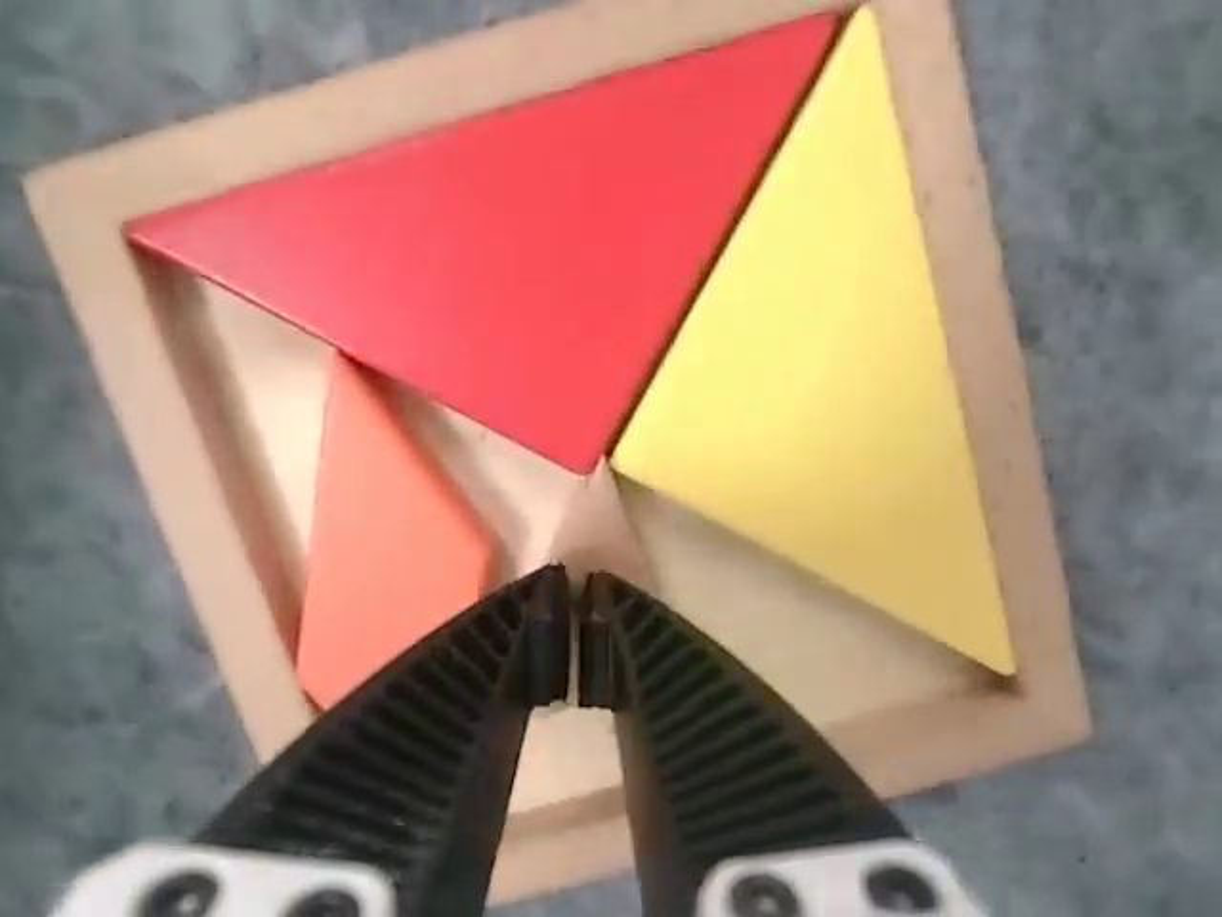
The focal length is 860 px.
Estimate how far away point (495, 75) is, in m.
0.116
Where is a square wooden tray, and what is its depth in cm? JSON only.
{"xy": [214, 386], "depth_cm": 12.6}
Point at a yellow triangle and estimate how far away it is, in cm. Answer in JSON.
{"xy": [799, 419], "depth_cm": 12.6}
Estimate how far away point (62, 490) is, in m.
0.128
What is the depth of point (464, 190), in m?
0.118
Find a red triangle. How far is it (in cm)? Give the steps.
Pixel: (506, 258)
Edge pixels: (480, 117), (587, 470)
Size in pixels = sqrt((587 - 480)^2 + (470 - 117)^2) = 369 px
Physical size ≈ 5.1 cm
Depth = focal length * physical size / size in pixels = 860 * 5.1 / 369 = 11.9 cm
